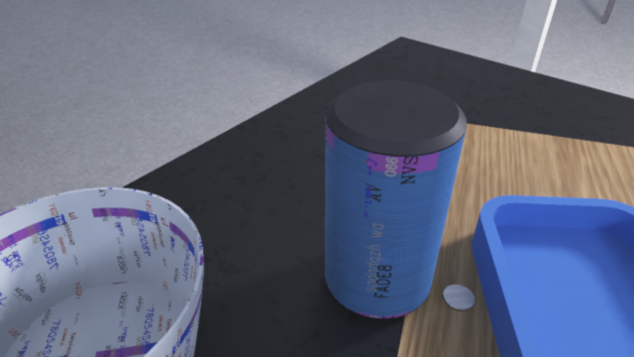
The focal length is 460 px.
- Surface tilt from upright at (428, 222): 0 degrees
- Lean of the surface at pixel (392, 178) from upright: 0 degrees
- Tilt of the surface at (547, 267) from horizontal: 0 degrees
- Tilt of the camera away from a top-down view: 52 degrees
